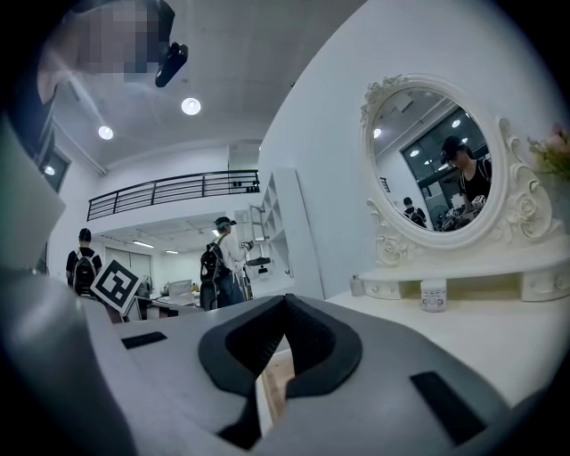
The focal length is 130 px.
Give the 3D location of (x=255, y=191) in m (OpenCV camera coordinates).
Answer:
(-0.835, -1.010, 3.543)

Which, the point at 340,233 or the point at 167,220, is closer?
the point at 340,233

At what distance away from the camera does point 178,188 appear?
297.0cm

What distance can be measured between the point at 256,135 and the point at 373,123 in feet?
14.509

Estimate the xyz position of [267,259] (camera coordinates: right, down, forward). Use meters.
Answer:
(-0.319, 0.552, 2.312)

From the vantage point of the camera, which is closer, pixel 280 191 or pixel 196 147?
pixel 280 191

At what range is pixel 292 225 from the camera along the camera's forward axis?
3.878 ft

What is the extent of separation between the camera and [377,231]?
0.542 metres

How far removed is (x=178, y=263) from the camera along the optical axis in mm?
4235

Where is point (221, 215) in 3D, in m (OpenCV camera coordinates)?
(-1.598, -0.324, 3.144)

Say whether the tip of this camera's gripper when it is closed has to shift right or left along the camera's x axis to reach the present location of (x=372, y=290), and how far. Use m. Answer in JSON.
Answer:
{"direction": "right", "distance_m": 0.345}

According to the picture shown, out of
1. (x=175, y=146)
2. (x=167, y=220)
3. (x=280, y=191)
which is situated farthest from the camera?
(x=175, y=146)

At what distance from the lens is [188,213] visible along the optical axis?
9.248 feet

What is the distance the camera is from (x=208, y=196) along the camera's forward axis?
119.29 inches

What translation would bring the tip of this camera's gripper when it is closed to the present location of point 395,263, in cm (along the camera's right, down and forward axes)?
(45.8, 9.1, 34.8)

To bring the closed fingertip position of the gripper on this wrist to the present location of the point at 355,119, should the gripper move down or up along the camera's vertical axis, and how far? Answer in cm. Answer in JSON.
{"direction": "up", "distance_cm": 62.3}

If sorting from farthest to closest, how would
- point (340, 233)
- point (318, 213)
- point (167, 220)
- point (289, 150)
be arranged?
point (167, 220) → point (289, 150) → point (318, 213) → point (340, 233)

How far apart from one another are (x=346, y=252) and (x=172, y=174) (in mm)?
4767

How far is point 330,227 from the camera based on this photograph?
3.040 ft

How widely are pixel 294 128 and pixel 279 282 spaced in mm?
1602

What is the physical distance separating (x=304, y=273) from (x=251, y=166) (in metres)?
3.966

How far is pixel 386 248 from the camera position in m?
0.490

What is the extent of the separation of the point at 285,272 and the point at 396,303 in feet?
4.013

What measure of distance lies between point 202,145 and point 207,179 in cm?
149.6

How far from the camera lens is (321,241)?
1.053 meters

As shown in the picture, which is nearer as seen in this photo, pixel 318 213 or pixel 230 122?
pixel 318 213

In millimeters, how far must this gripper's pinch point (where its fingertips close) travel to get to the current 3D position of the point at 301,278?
1044
